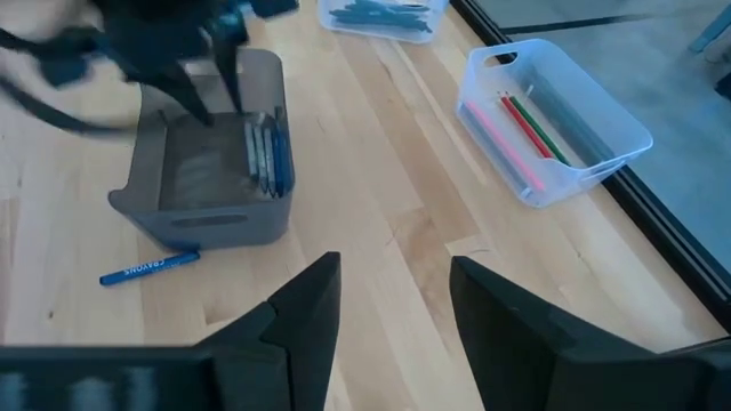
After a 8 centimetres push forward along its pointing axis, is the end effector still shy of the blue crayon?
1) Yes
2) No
1)
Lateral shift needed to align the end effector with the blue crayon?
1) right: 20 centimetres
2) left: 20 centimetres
2)
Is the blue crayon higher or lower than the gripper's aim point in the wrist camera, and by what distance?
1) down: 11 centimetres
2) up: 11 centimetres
1)
